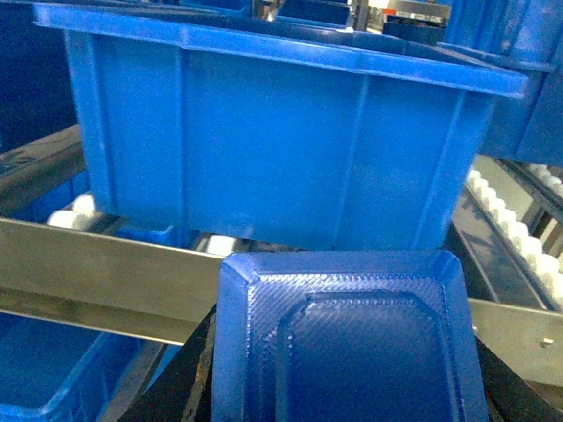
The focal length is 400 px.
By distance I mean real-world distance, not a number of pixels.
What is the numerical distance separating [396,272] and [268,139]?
245 mm

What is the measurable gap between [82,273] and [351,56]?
0.817 feet

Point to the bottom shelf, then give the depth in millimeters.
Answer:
[74, 263], 300 millimeters

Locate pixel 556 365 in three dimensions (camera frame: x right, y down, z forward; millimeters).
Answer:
(203, 115, 280)

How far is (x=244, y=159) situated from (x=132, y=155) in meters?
0.09

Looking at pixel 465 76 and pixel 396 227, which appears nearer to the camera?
pixel 465 76

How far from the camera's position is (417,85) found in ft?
0.89

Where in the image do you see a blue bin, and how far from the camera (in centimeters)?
(270, 146), 30.4 centimeters

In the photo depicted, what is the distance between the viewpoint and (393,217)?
32.3 centimetres

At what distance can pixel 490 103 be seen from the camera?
0.889ft

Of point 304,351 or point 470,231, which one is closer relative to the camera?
point 304,351

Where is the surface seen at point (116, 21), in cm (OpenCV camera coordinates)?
(-10.7, -12.4, 26.5)

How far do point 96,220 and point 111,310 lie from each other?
84 millimetres

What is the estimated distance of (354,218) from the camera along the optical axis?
327 mm

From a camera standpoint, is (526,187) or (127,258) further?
(526,187)

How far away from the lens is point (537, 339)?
27.5 centimetres

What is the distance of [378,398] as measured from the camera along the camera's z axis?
0.06 metres

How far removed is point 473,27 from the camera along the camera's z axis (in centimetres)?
79.4

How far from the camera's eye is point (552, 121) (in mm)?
666
